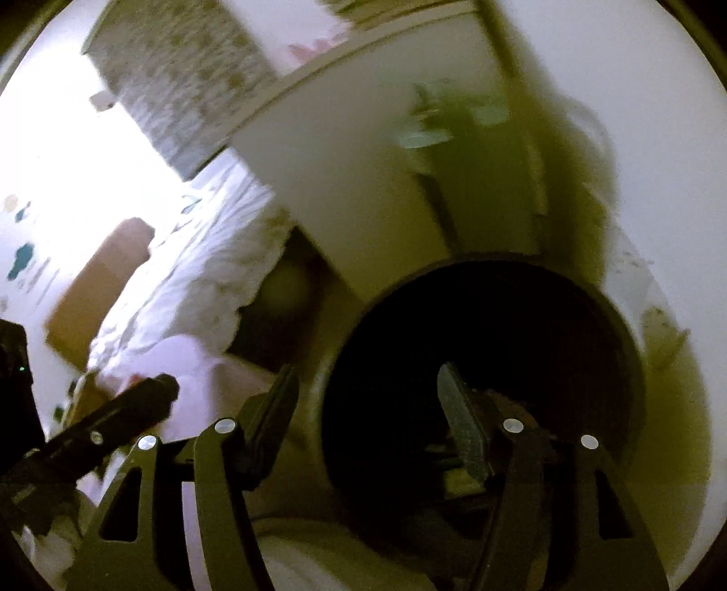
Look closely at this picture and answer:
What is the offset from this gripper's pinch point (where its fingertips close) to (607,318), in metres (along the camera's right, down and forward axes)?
(0.189, -0.024, 0.031)

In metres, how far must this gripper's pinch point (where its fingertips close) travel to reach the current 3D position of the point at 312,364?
0.847

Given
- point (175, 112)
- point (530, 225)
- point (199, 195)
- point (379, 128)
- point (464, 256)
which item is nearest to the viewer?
point (464, 256)

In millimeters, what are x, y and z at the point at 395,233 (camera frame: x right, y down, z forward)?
(73, -169, 670)

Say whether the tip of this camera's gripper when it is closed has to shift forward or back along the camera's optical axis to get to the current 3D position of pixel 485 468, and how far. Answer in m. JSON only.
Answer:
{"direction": "back", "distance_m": 0.067}

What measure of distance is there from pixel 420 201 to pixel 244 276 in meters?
0.546

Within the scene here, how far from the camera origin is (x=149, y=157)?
1644 millimetres

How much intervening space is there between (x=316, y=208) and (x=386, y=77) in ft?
1.140

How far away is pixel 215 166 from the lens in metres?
1.751

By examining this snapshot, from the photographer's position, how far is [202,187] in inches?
75.25

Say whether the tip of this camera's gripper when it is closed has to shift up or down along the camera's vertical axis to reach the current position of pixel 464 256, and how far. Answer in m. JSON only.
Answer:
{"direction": "up", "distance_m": 0.084}

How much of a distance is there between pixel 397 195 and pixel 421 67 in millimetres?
291

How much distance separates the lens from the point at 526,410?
0.342 metres

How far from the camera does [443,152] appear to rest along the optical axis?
312 mm

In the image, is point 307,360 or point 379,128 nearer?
point 379,128

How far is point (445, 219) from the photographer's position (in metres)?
0.423

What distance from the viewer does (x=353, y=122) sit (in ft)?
1.520

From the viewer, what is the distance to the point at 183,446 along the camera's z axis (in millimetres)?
66

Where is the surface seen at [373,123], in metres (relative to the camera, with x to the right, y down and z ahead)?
(0.015, -0.344, 0.461)

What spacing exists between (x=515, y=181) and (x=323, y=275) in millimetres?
933

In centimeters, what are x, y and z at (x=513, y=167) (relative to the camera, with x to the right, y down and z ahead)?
(20.8, -19.1, 32.5)

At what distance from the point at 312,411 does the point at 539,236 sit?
1.596ft

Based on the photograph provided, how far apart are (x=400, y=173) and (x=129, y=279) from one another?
8.695ft

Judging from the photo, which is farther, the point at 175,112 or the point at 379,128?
the point at 175,112

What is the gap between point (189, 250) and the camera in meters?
1.404

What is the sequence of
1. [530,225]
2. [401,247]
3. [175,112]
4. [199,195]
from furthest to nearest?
[199,195] > [175,112] > [401,247] > [530,225]
